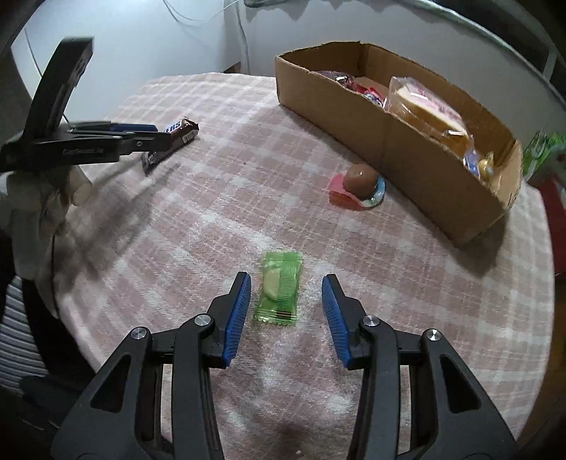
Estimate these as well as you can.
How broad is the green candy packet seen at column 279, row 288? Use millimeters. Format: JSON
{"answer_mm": 23}

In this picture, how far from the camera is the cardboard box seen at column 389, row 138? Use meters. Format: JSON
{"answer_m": 0.138}

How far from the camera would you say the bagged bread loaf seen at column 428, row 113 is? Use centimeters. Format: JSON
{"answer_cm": 13.3}

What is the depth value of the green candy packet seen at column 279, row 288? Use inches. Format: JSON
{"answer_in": 5.1}

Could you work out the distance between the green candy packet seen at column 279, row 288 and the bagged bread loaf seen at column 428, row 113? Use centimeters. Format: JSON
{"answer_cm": 17.7}

